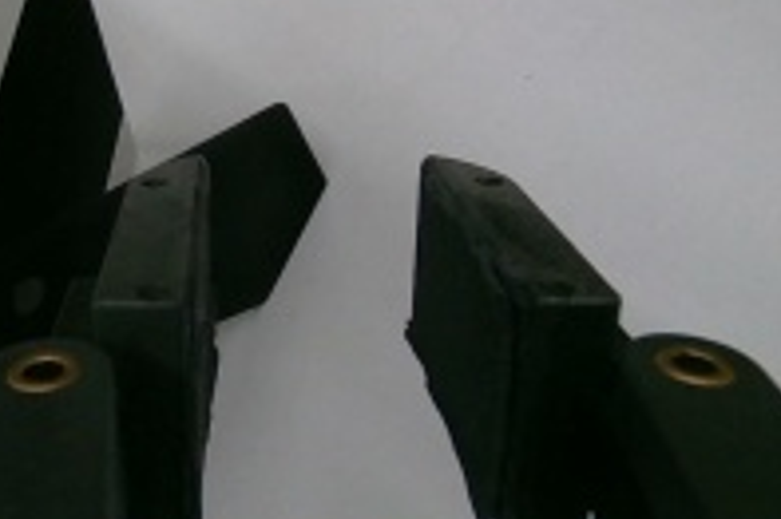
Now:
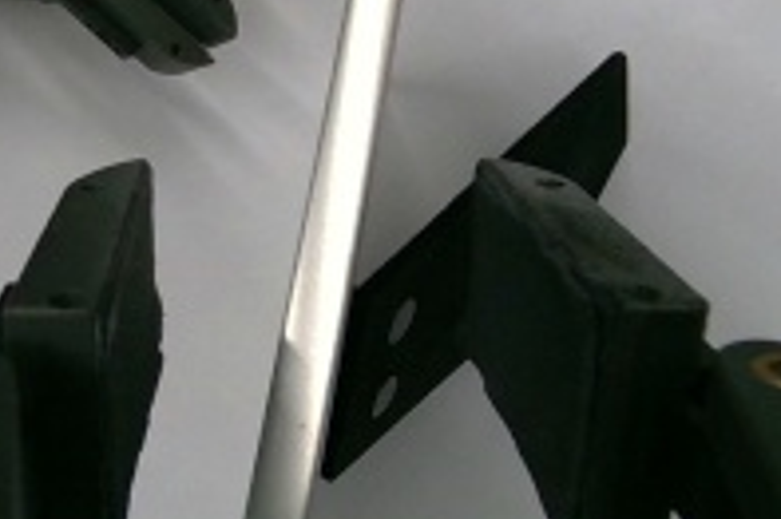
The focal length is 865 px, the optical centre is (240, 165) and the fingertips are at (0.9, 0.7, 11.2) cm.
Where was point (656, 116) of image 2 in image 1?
[353, 158]
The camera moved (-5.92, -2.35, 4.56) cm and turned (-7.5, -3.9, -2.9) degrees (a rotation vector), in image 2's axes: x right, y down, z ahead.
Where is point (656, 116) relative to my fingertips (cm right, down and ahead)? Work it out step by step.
Match in image 1: (353, 158)
Lens distortion: small
Corrected for the turn = (353, 158) rotated by (7.5, 3.9, 2.9) degrees = (418, 51)
Parallax in x = 418 - 656 = -238 px
Pixels from centre = 418 - 240 = 178 px
Depth = (focal length * move right - pixels from centre * move ahead) / parallax = (865 * (-5.92) - 178 * 4.56) / (-238) = (-5120.8 - 811.68) / (-238) = -5932.48 / (-238) = 24.9 cm
Right of the camera = (x - centre x) * depth / focal length = (656 - 240) * 24.9 / 865 = 12.0 cm
Down from the camera = (y - centre y) * depth / focal length = (116 - 165) * 24.9 / 865 = -1.4 cm
Offset = (right, down, depth) - fingertips = (12.0, -1.4, 24.9) - (0.9, 0.7, 11.2) = (11.1, -2.1, 13.7) cm
If I closed now, would that point be between the fingertips? no
